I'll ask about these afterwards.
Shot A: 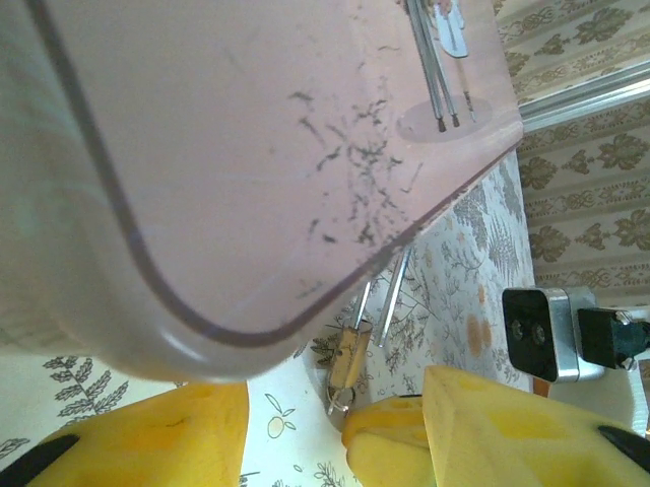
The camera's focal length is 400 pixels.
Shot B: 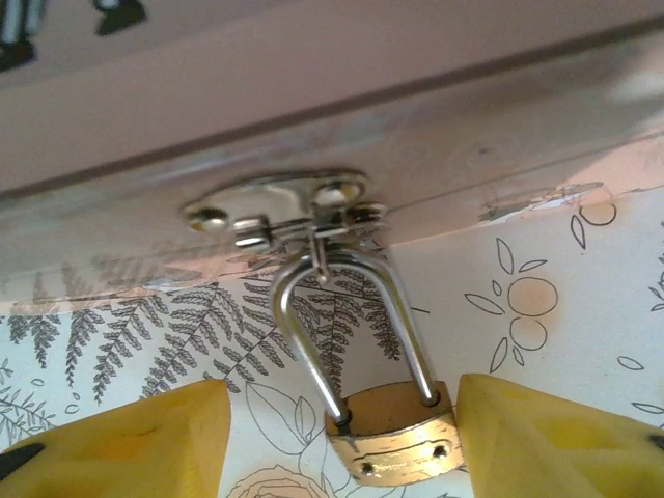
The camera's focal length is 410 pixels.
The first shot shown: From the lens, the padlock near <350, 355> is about 181mm away.
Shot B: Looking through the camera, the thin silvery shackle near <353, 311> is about 120mm away.
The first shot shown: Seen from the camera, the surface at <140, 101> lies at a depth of 35mm.
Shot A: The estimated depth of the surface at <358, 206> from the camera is 62mm.
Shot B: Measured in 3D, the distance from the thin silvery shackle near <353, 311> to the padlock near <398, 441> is 39mm.
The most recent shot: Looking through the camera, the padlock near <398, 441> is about 91mm away.
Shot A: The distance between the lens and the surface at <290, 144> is 51mm.
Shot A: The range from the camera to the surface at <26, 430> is 91mm.
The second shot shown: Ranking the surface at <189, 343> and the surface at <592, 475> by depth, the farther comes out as the surface at <189, 343>.
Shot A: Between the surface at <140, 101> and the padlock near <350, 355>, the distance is 162mm.
